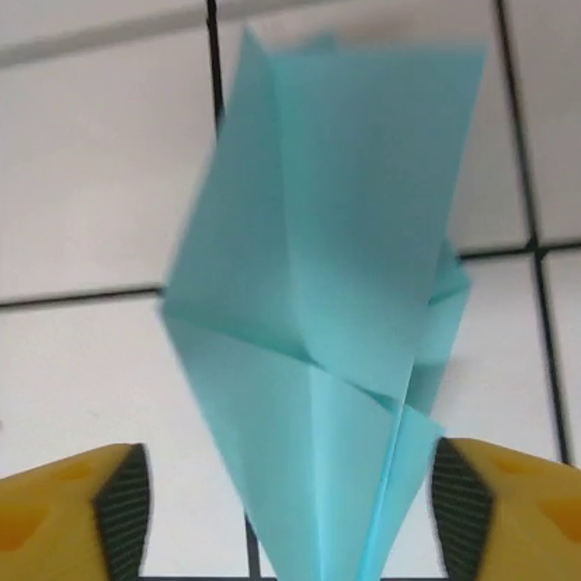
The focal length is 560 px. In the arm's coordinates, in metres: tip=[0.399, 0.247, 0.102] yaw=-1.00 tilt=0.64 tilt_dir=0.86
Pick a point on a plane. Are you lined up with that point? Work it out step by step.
Plane: at (322, 275)
Spot straight below the gripper: (349, 410)
Error right in the picture ≈ -0.008 m
Error up in the picture ≈ 0.045 m
Picture right, in the arm's axes = (cos(yaw), sin(yaw)) = (cos(-1.00), sin(-1.00)) = (0.540, -0.841)
Picture up, in the arm's axes = (-sin(yaw), cos(yaw)) = (0.841, 0.540)
Move = error right · picture right + error up · picture up = -0.008 · (0.540, -0.841) + 0.045 · (0.841, 0.540) = (0.034, 0.031) m
Target = tip + move = (0.399, 0.247) + (0.034, 0.031) = (0.433, 0.278) m
Distance to move = √(0.034² + 0.031²) = 0.046 m
Lined up (within 0.02 m)? 0.046 ≥ 0.02, so no
